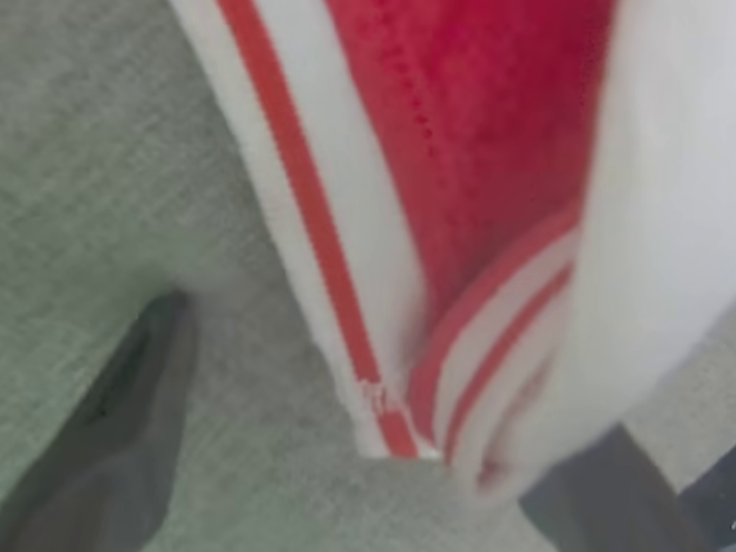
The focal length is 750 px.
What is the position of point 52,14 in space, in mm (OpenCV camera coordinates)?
(-34, -28, 81)

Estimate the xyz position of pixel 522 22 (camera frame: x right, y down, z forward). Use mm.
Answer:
(18, -29, 86)

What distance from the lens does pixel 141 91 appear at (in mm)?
86

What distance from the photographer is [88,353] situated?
9.8 cm

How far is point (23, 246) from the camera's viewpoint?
0.296 feet

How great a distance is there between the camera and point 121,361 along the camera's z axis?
0.09m

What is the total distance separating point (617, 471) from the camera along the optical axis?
0.242 ft

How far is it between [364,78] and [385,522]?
0.07 meters

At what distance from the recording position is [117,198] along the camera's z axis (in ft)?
0.30

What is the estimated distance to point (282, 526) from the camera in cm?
11.7

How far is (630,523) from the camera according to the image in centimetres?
6.9

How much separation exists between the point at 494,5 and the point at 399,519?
0.266 ft

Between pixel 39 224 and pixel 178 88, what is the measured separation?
0.02 metres

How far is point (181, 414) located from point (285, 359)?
0.02m

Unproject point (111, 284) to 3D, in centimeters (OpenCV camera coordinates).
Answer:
(-3.2, 0.1, 9.5)

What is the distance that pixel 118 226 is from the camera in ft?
0.30
